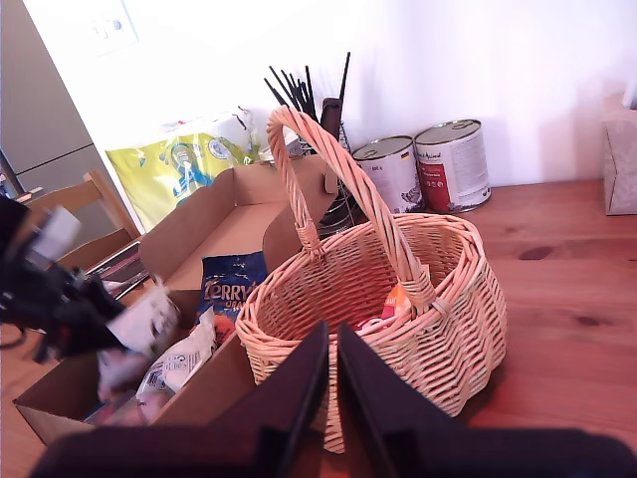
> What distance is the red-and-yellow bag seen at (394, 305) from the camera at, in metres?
~0.324 m
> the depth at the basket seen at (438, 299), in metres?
~0.302 m
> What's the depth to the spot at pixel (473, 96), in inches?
~26.4 in
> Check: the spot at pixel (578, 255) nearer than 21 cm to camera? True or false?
False
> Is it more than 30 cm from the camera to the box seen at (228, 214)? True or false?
True
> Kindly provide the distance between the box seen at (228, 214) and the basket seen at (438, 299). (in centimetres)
~48.4 cm
